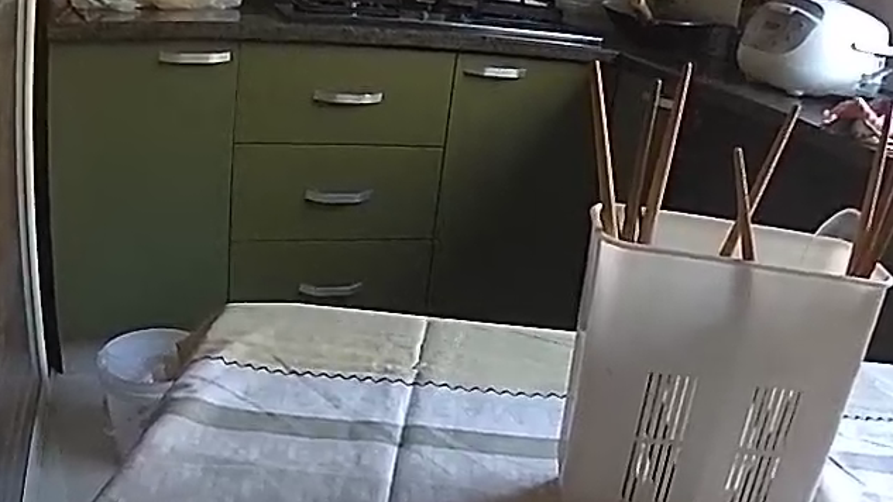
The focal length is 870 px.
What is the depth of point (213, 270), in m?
1.79
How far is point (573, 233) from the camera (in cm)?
211.5
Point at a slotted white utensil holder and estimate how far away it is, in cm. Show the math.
Position in the image: (715, 371)
Edge pixels: (572, 359), (847, 401)
Apparent size = √((847 - 572)² + (401 - 359)²) = 278 px
Physical size ≈ 13.8 cm
Depth = focal length · physical size / apparent size = 870 · 13.8 / 278 = 43.2 cm
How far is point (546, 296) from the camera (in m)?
2.17
